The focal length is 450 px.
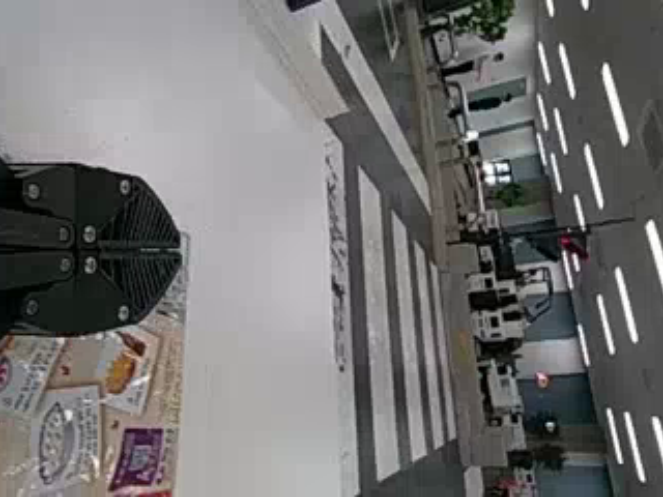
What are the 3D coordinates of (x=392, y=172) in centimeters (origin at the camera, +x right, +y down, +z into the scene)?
(63.4, -79.1, 471.7)

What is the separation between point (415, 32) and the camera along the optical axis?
7533mm

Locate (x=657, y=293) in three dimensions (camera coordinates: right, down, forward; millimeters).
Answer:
(4216, 576, 5884)

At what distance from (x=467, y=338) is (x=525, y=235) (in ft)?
6.575

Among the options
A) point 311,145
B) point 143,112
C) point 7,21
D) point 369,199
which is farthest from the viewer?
point 369,199

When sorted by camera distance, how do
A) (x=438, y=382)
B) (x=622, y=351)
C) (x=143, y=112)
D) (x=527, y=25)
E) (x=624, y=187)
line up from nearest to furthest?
(x=143, y=112)
(x=438, y=382)
(x=624, y=187)
(x=622, y=351)
(x=527, y=25)

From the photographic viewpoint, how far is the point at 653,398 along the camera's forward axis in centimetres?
692.3

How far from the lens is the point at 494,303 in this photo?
29.322 ft

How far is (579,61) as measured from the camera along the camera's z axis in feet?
25.790

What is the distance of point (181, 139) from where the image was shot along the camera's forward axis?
36.8 centimetres

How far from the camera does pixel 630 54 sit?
5.374 metres

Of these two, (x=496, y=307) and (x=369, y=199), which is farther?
(x=496, y=307)

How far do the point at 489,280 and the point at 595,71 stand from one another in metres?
4.000

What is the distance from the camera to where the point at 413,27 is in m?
7.559

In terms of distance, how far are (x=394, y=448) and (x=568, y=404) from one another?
435.27 inches

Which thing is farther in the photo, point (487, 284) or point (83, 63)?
point (487, 284)

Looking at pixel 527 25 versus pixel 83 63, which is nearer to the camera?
pixel 83 63

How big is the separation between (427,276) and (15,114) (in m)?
5.632

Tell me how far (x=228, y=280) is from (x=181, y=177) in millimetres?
99

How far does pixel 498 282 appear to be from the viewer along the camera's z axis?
31.156 ft

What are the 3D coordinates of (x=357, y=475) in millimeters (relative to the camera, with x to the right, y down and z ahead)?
(145, 1287, 2549)

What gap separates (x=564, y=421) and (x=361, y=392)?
11.703m

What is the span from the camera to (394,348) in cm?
368.6
